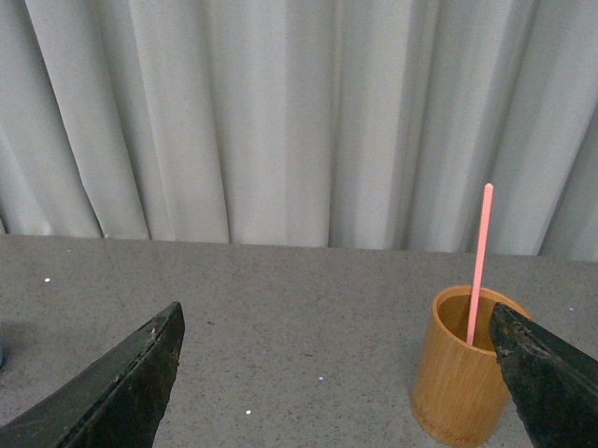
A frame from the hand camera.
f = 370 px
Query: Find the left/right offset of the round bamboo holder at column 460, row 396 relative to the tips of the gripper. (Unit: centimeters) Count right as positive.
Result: 12.7
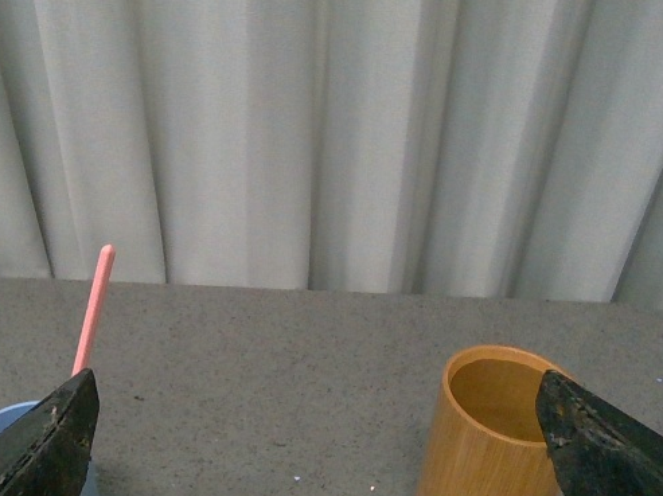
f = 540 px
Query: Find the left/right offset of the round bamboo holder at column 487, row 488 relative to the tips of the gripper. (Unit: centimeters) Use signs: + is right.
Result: 12.3
